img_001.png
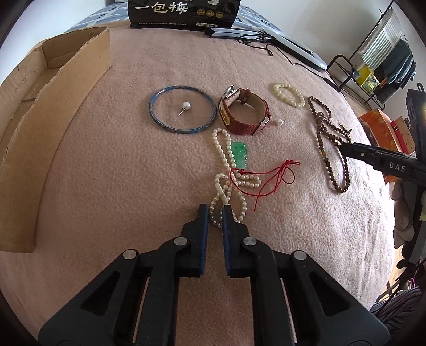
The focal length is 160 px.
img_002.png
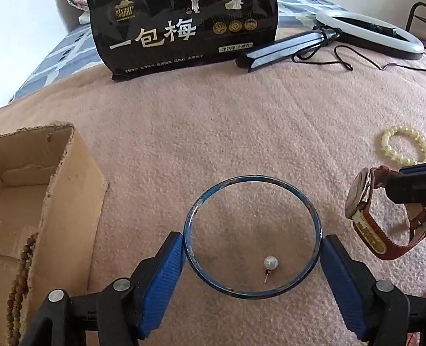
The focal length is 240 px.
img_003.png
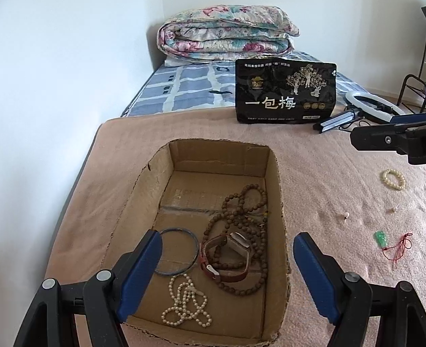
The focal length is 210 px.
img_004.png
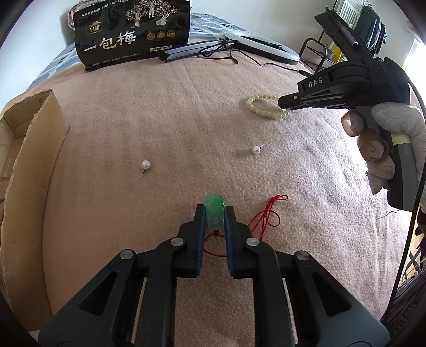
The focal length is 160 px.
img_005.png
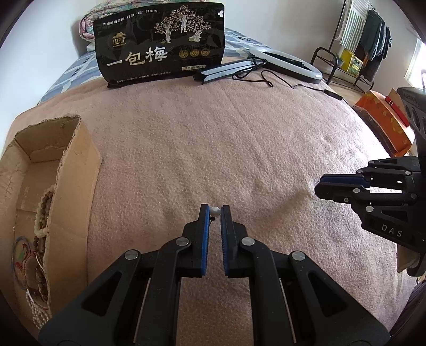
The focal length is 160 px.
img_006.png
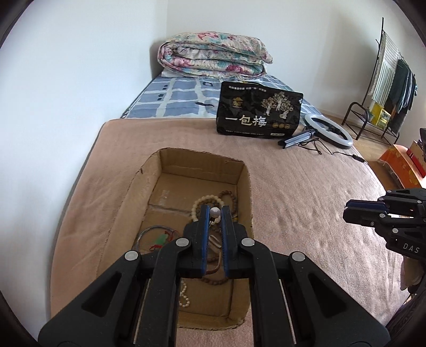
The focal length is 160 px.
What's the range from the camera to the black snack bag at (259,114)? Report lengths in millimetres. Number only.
407
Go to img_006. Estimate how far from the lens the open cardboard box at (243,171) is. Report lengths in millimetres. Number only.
283
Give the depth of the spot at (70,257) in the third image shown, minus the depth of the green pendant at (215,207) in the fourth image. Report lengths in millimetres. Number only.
115
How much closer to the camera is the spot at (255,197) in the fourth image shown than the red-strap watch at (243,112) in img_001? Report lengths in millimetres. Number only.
35
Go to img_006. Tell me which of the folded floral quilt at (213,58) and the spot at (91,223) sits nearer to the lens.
spot at (91,223)
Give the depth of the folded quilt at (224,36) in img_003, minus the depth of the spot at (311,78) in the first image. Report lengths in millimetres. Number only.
583
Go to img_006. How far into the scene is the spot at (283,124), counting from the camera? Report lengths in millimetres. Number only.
421
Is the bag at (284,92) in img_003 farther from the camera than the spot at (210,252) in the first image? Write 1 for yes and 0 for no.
1
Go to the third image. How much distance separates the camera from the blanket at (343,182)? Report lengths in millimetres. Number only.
311
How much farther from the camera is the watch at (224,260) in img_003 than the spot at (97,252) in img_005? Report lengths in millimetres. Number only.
126
